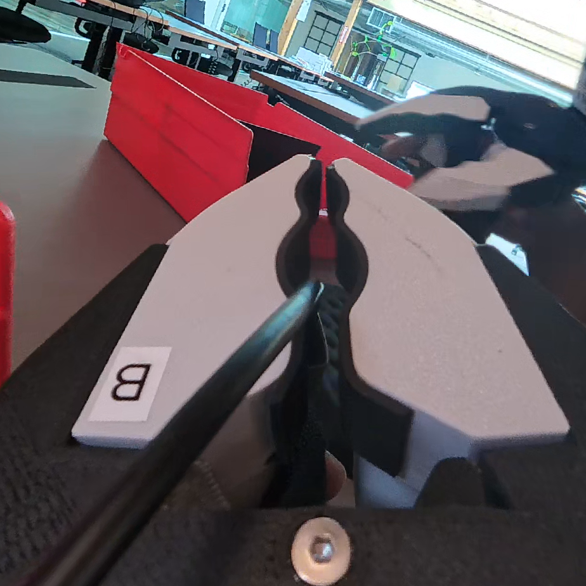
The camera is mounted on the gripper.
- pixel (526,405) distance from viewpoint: 7.2 centimeters.
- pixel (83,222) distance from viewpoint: 36.9 centimeters.
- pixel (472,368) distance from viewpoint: 7.7 centimeters.
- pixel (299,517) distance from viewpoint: 5.8 centimeters.
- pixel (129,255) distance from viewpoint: 35.4 centimeters.
